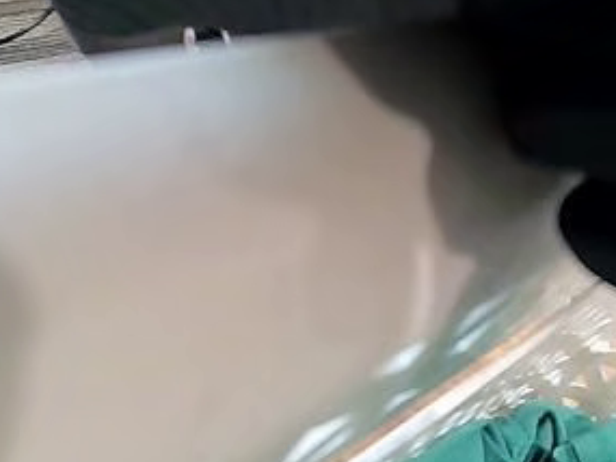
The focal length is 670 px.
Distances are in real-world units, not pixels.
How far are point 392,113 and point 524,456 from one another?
161mm

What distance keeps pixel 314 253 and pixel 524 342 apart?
2.14 inches

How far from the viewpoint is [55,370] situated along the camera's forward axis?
1.96 inches

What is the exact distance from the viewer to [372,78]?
5.7cm

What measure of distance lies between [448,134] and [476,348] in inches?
1.26

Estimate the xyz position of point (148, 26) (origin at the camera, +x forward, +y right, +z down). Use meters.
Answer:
(0.079, -0.016, -0.021)

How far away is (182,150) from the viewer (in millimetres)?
51

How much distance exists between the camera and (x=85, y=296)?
4.9 centimetres

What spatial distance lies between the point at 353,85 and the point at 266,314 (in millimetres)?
20

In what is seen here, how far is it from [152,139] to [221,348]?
0.02m

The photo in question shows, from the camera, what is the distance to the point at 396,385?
7.7cm

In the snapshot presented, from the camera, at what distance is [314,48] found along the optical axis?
5.5 centimetres

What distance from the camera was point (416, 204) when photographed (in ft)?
0.21

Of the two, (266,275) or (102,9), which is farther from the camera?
(102,9)

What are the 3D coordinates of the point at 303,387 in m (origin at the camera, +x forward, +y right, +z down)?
(0.066, -0.001, 0.016)

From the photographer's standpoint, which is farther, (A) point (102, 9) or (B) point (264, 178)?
(A) point (102, 9)

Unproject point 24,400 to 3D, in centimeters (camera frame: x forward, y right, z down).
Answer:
(4.9, -2.0, 1.2)

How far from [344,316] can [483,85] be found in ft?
0.08

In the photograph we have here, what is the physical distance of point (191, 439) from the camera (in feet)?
0.20

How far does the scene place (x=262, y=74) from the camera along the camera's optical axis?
53 millimetres
